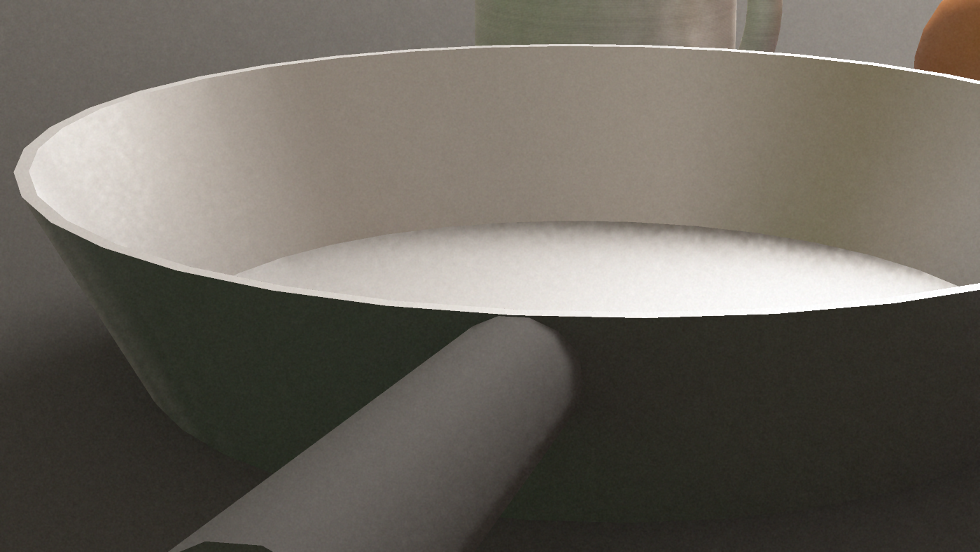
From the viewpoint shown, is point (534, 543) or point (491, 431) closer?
point (491, 431)

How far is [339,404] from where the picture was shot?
14.71 inches

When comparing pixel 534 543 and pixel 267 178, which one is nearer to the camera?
pixel 534 543

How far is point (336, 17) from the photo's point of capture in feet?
2.888

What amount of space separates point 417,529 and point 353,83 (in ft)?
1.144

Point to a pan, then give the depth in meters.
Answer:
(535, 229), 0.552 meters

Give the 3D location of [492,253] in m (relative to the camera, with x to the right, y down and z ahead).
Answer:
(0.001, -0.005, 0.530)

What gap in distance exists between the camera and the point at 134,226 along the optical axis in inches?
19.09

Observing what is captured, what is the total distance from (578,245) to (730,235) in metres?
0.040

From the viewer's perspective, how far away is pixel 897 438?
38.1 centimetres

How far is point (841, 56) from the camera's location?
2.626ft

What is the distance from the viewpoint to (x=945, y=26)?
0.592m

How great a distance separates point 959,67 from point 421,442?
0.377m

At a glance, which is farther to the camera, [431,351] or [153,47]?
[153,47]

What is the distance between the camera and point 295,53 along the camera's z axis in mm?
805

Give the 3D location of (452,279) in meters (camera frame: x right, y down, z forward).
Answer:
(-0.009, 0.001, 0.509)

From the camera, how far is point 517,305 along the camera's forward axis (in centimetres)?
48.9

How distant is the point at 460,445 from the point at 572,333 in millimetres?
100
